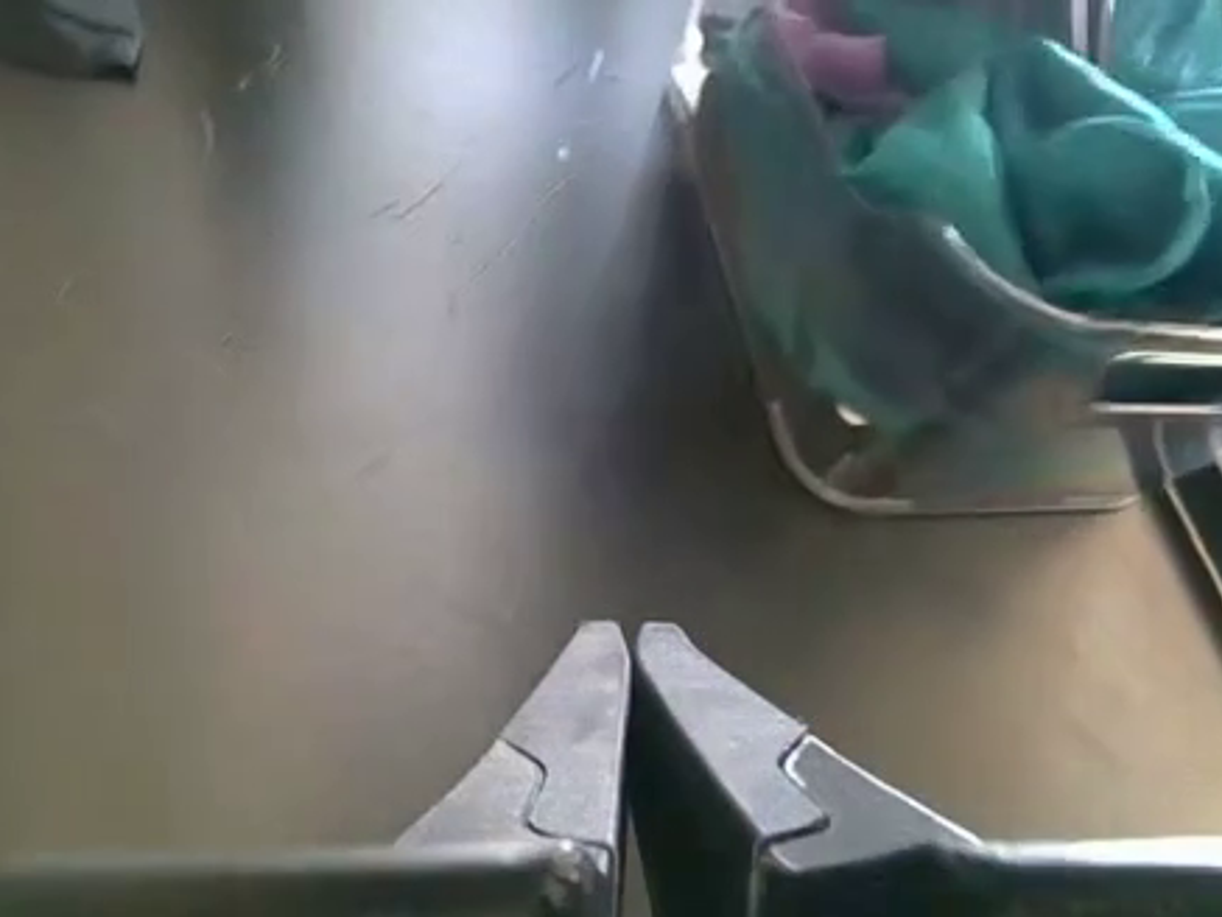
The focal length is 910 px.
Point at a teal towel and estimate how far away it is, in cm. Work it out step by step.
Position in the image: (1184, 208)
Opposite edges: (1095, 311), (1129, 87)
Size in the image = √((1129 − 1095)² + (311 − 87)²) = 227 px
Real size ≈ 4.9 cm
Distance from the camera = focal length × real size / size in the image = 910 × 4.9 / 227 = 19.6 cm
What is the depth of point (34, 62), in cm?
31.7
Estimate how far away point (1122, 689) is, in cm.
27.9
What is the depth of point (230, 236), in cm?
29.7
